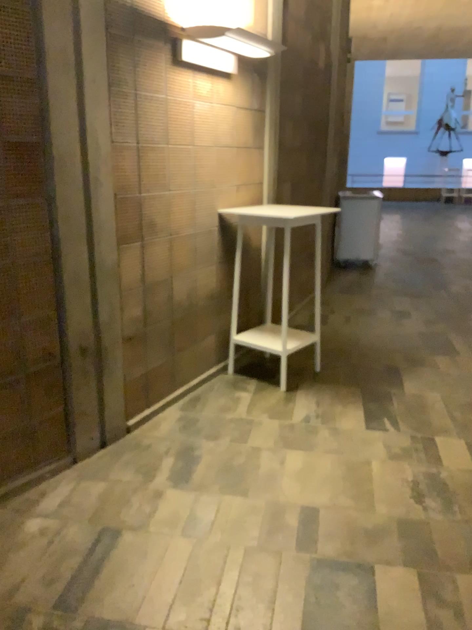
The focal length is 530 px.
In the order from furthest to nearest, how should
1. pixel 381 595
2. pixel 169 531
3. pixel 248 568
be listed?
1. pixel 169 531
2. pixel 248 568
3. pixel 381 595

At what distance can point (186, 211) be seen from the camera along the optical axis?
3.19 metres

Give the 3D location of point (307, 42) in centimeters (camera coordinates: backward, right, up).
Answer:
(-455, 62, 230)

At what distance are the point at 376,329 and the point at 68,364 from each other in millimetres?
2976

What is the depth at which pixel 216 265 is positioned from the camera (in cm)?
362

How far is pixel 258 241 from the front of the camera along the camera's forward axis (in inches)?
162

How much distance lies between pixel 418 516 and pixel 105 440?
159cm

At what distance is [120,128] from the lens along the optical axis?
2.60m

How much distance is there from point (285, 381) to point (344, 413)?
1.65ft

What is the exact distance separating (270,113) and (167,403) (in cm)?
235

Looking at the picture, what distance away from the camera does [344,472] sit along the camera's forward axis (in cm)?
262

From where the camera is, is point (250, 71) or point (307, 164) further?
point (307, 164)

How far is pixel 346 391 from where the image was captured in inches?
139

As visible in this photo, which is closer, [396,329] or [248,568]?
[248,568]

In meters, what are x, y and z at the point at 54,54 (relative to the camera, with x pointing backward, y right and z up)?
(-2.21, -0.76, 1.06)

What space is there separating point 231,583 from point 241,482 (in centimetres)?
62

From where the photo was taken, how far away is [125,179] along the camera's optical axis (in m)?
2.68

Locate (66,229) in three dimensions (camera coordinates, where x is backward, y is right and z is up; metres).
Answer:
(-2.41, -0.77, 0.36)

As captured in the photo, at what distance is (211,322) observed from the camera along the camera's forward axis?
3.67 meters

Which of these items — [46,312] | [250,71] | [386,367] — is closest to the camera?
[46,312]

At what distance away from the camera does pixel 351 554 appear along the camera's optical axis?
6.84ft

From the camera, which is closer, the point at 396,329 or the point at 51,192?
the point at 51,192

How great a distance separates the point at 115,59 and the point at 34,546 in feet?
7.19
